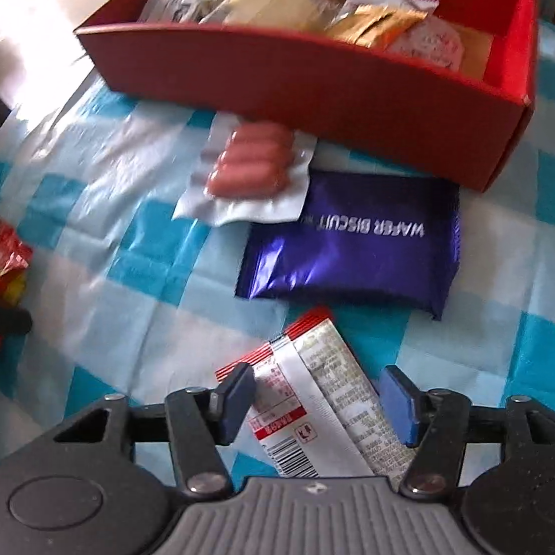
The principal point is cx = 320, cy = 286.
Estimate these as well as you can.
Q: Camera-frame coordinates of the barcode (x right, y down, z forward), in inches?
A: (-0.5, 3.0, 6.1)
